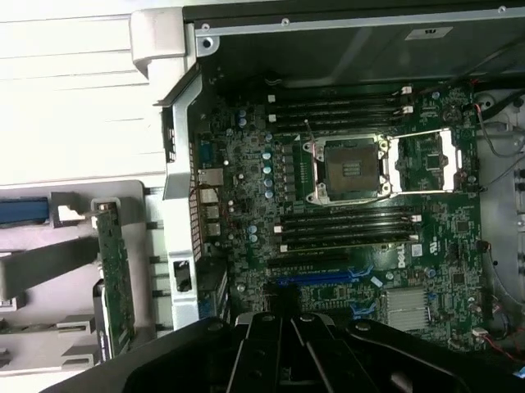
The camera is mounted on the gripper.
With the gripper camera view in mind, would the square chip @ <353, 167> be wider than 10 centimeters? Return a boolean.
false
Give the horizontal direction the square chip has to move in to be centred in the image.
left
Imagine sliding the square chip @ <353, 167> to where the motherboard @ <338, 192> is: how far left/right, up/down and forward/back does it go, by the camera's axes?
2 centimeters to the left / 3 centimeters down / 0 centimeters back
